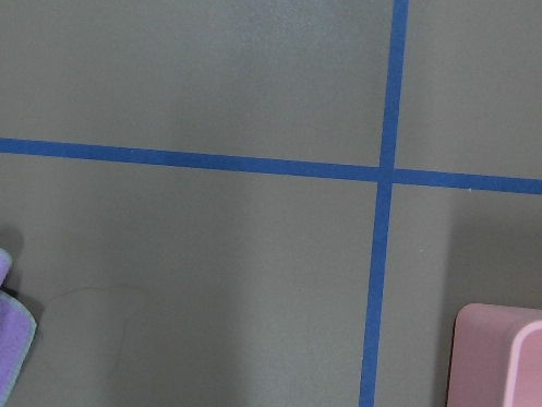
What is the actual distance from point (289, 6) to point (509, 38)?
0.486 ft

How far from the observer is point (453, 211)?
0.338 metres

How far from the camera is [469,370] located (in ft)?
0.968

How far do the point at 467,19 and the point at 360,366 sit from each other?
9.55 inches

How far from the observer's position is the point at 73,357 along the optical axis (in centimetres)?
34.2

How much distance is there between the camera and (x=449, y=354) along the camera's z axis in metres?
0.337

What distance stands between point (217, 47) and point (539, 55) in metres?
0.214

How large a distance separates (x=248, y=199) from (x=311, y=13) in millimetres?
132

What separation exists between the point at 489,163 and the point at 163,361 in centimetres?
25.7

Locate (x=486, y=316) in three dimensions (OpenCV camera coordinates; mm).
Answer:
(123, 65, 289)

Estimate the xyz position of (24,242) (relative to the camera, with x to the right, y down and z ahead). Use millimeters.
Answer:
(-170, 27, 344)

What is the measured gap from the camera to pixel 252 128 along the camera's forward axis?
342 millimetres

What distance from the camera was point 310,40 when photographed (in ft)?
1.123

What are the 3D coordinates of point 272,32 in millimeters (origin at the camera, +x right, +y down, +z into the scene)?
(1, -116, 343)

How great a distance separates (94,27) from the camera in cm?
34.6

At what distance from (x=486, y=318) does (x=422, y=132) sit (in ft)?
0.413

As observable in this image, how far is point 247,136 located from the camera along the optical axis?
342 millimetres

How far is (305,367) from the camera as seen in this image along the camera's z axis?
338mm
